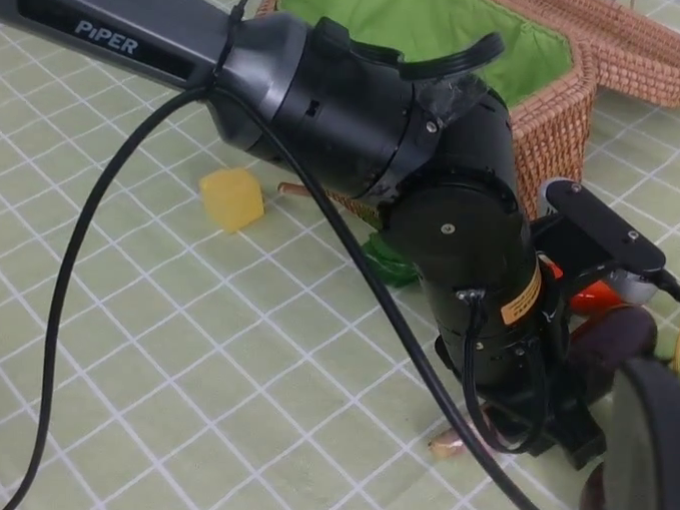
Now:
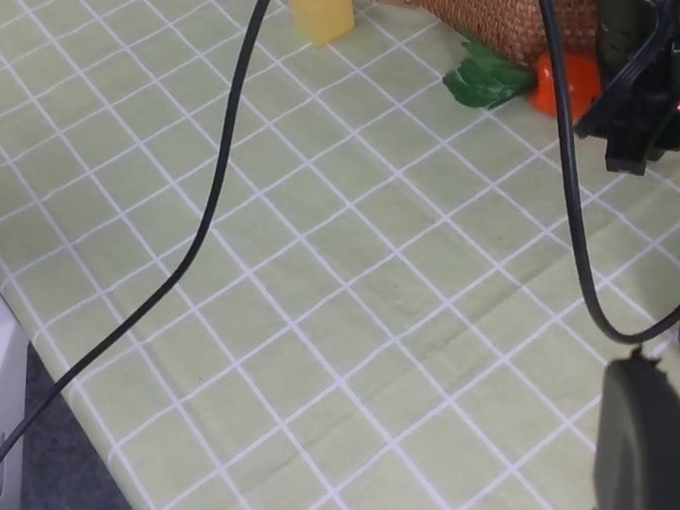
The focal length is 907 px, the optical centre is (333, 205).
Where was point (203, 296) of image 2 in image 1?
[110, 490]
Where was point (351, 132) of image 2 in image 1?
[261, 316]
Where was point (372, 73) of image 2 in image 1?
[280, 258]
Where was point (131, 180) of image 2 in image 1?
[38, 371]
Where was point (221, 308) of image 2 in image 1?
[128, 502]
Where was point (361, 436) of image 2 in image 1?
out of view
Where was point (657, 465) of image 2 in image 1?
on the gripper
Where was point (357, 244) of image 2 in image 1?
[267, 430]
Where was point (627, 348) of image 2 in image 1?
out of view
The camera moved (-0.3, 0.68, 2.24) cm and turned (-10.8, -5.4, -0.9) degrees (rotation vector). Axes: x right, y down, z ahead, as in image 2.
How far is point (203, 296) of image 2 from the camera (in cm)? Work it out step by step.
Match in image 1: (110, 490)
Lens distortion: small
With the camera's turn undone = (110, 490) rotated by (10.8, 5.4, 0.9) degrees = (203, 305)
Shift in y = 305 − 296 = 9 px, too small to triangulate
Depth ≈ 55.4 cm
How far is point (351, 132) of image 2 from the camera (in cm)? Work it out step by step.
Match in image 1: (261, 316)
Lens distortion: small
With the camera's turn undone = (261, 316) rotated by (10.8, 5.4, 0.9) degrees = (347, 144)
Shift in y = 144 − 132 = 12 px
Pixels from centre = 144 − 205 = -61 px
Depth = (focal length × move down − pixels from centre × move ahead) / shift = (907 × 0.68 − (-61) × 2.24) / 12 = (616.76 − (-136.64)) / 12 = 753.4 / 12 = 62.8 cm
